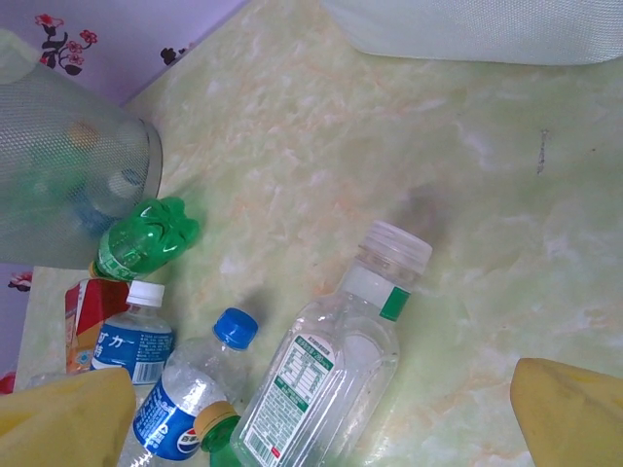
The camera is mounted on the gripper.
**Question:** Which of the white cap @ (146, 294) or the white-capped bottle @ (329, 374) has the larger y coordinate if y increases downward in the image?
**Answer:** The white-capped bottle.

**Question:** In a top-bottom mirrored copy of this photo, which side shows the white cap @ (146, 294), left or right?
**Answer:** Left.

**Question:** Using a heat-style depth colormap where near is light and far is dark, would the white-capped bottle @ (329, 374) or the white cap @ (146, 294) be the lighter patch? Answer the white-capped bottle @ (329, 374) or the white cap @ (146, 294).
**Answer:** The white-capped bottle.

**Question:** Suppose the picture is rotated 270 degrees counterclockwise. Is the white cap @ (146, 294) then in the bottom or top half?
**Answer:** Top.

